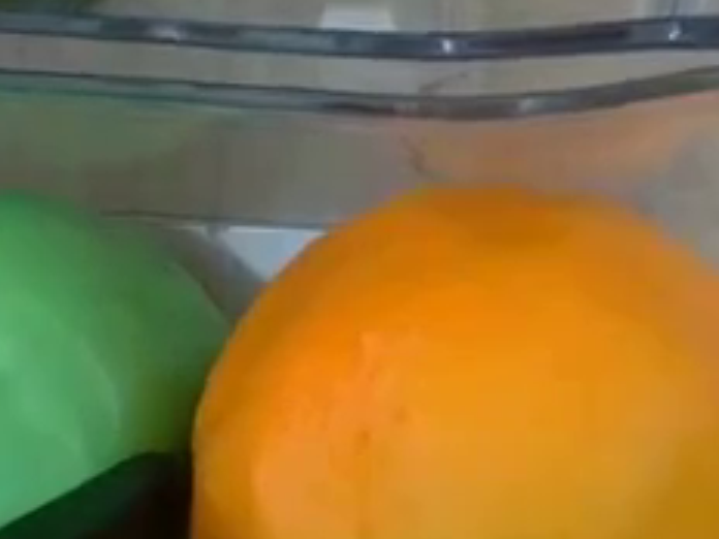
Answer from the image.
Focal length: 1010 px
Judging from the image, how far is the orange seen at (506, 509) from point (683, 69) in millimetres?
115

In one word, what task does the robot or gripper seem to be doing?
Picking

The orange seen at (506, 509) is less than 45 millimetres from camera, true?
No.

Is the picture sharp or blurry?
The picture is rather blurry, with soft edges and little fine detail.

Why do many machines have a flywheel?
A flywheel stores rotational energy and helps keep a machine's speed steady.

Determine whether point (683, 69) or point (705, 419) is closer to the camera.
point (705, 419)

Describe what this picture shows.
A close-up shows a large, rounded orange object beside a smooth green one, with the curved edges of what looks like a clear container behind them.

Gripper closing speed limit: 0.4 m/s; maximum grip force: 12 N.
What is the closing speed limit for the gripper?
0.4 m/s

Do you think point (221, 150) or point (667, 528) is closer to the camera?
point (667, 528)

